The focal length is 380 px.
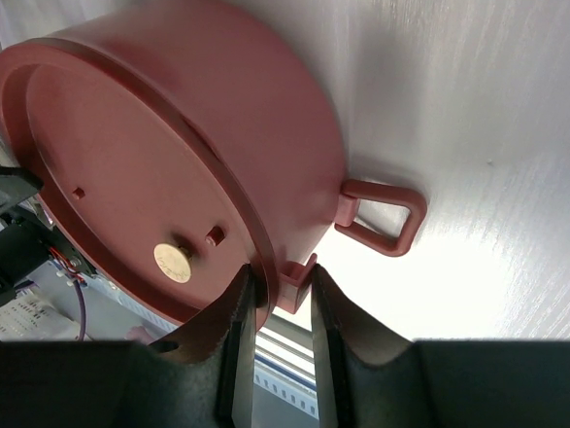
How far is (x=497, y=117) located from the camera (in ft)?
0.411

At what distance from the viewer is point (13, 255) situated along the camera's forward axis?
1.496 ft

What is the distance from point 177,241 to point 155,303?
0.201 feet

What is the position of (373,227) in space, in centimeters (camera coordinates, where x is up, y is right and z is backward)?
(-0.6, 4.3, -18.6)

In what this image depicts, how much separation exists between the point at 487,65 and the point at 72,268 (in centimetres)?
54.5

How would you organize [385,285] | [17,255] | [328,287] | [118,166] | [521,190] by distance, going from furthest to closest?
1. [17,255]
2. [385,285]
3. [118,166]
4. [521,190]
5. [328,287]

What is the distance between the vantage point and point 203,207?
0.142 metres

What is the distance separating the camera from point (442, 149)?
143 mm

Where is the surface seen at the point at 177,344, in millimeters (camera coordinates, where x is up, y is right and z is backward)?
(-25, -20, -72)

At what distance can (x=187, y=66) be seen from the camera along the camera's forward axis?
118 mm

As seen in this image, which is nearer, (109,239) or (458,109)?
(458,109)

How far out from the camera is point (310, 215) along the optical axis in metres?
0.147

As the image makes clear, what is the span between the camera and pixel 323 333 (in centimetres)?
9.2

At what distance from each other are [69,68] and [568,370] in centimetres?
13.5

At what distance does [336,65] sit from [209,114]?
0.060 metres

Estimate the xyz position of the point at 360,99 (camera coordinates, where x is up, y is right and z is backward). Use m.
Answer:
(0.045, 0.030, -0.149)

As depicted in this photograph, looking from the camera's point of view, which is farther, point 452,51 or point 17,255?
point 17,255

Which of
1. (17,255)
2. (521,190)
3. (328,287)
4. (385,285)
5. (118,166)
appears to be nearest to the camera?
(328,287)

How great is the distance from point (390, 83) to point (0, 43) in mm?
282

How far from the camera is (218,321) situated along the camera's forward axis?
0.087m

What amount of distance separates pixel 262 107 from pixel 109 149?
0.070 m

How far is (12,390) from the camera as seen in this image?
31 millimetres
